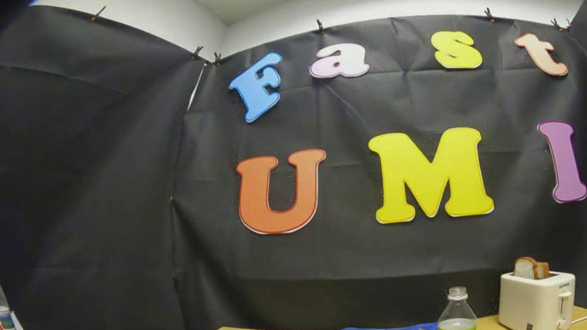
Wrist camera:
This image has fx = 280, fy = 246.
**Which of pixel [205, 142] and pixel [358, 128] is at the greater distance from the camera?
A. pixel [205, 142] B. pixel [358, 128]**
A.

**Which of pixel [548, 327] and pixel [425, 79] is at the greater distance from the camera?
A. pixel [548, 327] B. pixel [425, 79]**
B.

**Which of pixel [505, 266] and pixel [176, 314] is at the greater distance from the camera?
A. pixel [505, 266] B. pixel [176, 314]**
B.

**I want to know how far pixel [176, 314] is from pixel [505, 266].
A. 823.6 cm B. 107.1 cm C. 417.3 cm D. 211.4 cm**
B.

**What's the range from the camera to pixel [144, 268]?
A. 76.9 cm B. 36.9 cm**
A.

